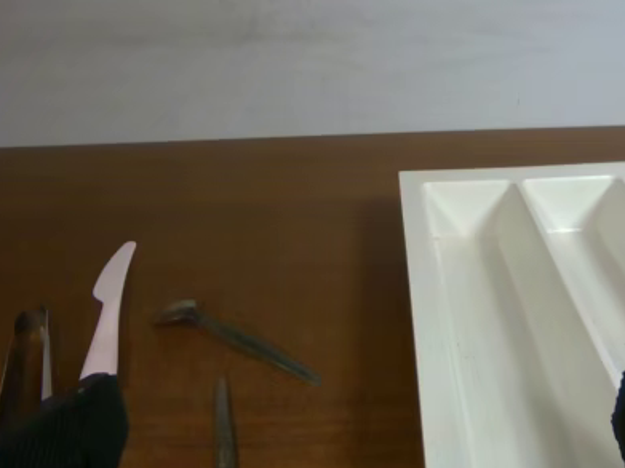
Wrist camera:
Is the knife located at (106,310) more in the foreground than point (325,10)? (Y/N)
Y
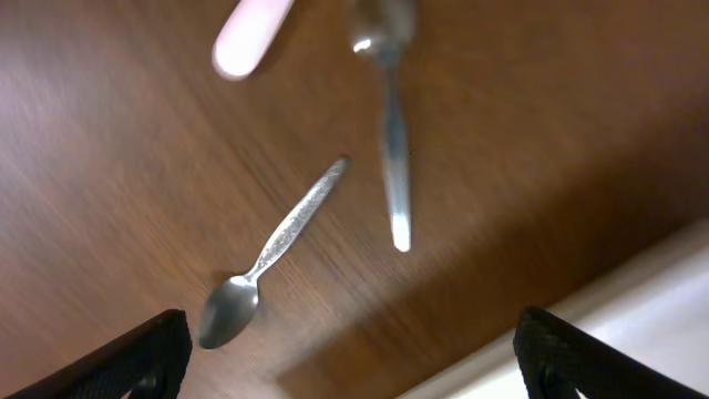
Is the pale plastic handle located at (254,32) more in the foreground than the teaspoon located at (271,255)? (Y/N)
Y
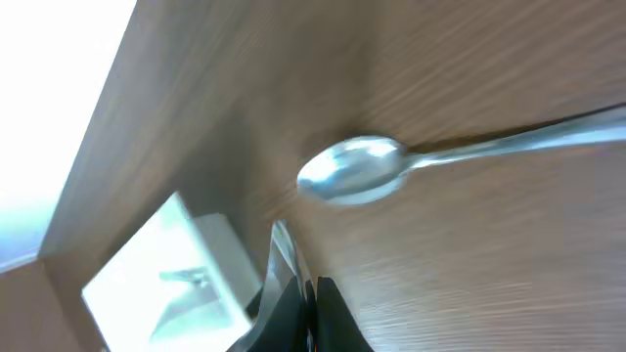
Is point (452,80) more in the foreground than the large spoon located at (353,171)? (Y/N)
Y
